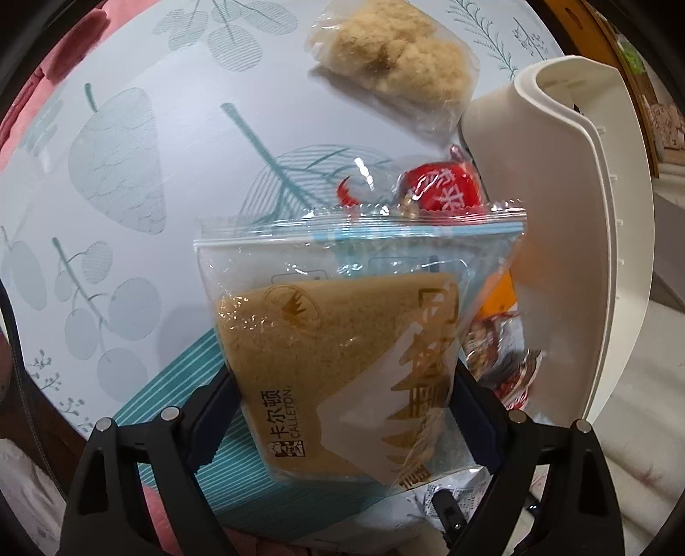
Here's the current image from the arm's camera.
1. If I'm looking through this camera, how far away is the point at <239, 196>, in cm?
10.4 centimetres
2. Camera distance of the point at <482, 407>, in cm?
7.3 centimetres
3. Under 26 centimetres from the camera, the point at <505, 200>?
Yes
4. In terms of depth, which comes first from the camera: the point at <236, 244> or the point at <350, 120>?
The point at <236, 244>
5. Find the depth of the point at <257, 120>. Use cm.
9.7 centimetres
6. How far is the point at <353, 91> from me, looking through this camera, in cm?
10.4 centimetres
